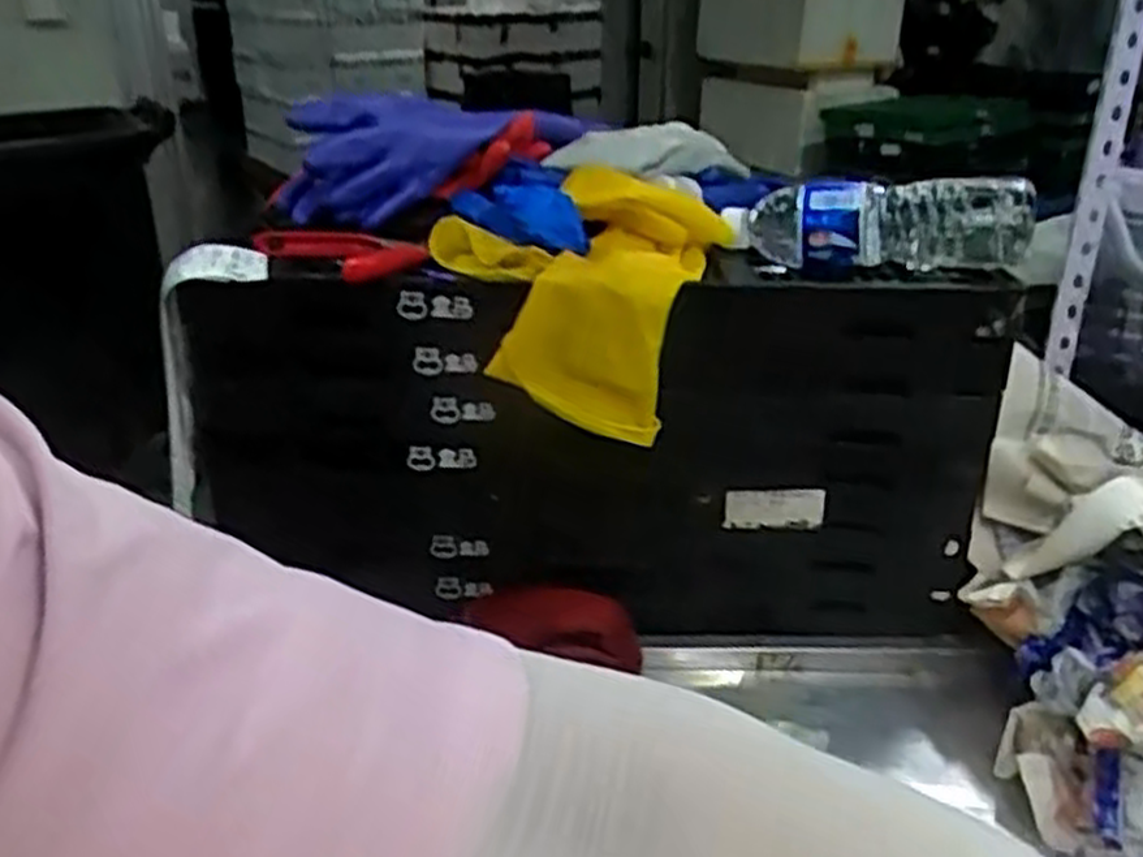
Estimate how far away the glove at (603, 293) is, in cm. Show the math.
Opposite edges: (430, 232), (667, 322)
Actual size ~ 19.0 cm
Apparent size = sqrt((667 - 430)**2 + (322 - 232)**2) = 254 px
Focal length ~ 990 px
Distance from the camera = focal length * actual size / apparent size = 990 * 19.0 / 254 = 74.1 cm
